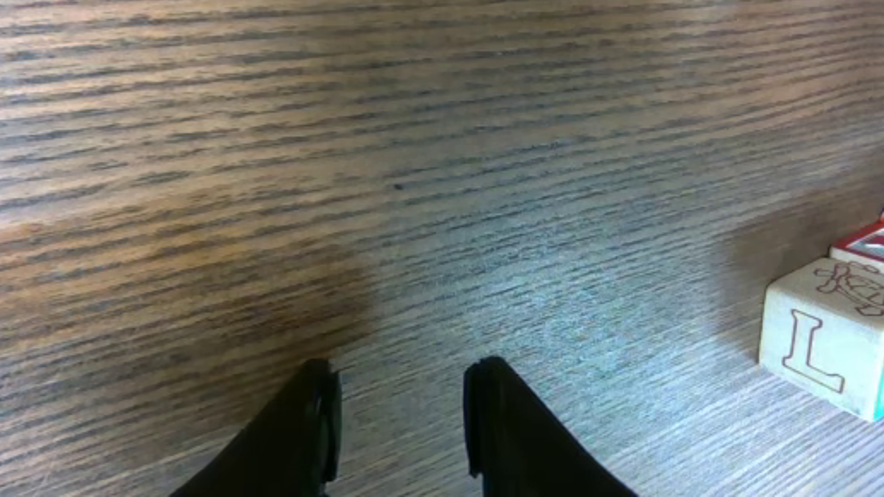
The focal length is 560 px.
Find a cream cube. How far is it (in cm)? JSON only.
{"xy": [850, 320], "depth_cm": 14.4}
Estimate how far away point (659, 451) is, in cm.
15.9
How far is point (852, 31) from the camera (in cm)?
15.3
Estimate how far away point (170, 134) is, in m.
0.081
